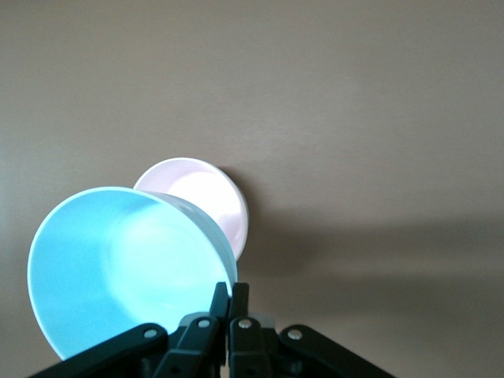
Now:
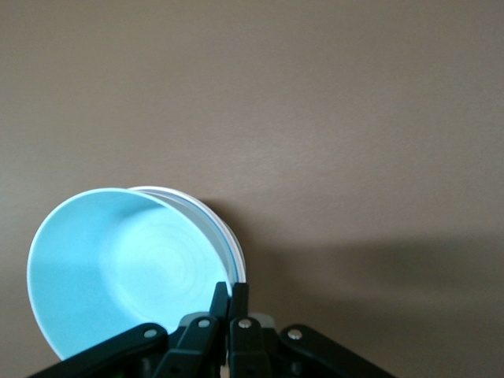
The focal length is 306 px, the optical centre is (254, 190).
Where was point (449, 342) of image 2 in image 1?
[386, 263]
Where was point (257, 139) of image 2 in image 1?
[255, 124]
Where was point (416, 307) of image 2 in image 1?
[365, 241]
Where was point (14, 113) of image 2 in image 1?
[72, 106]
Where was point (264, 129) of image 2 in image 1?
[259, 116]
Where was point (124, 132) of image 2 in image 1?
[156, 119]
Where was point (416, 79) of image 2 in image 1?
[369, 78]
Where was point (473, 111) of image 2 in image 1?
[409, 101]
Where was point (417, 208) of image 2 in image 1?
[367, 172]
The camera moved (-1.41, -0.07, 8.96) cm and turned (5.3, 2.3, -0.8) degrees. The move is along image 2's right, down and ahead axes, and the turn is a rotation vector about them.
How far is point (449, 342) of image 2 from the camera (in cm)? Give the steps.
Same point in image 1: (386, 263)
Lens distortion: small
With the camera's turn undone = (386, 263) rotated by (-5.3, -2.3, 0.8) degrees = (374, 294)
Disparity in x = 374 - 449 = -75 px
Pixels from centre = 374 - 254 = 120 px
Depth = (focal length · move right - pixels from centre · move ahead) / disparity = (306 · (-1.41) - 120 · 8.96) / (-75) = (-431.46 - 1075.2) / (-75) = -1506.66 / (-75) = 20.1 cm
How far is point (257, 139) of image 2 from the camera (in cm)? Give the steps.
Same point in image 1: (255, 124)
Lens distortion: small
With the camera's turn undone = (255, 124) rotated by (-5.3, -2.3, 0.8) degrees = (243, 153)
Disparity in x = 243 - 257 = -14 px
Pixels from centre = 243 - 254 = -11 px
Depth = (focal length · move right - pixels from centre · move ahead) / disparity = (306 · (-1.41) - (-11) · 8.96) / (-14) = (-431.46 - (-98.56)) / (-14) = -332.9 / (-14) = 23.8 cm
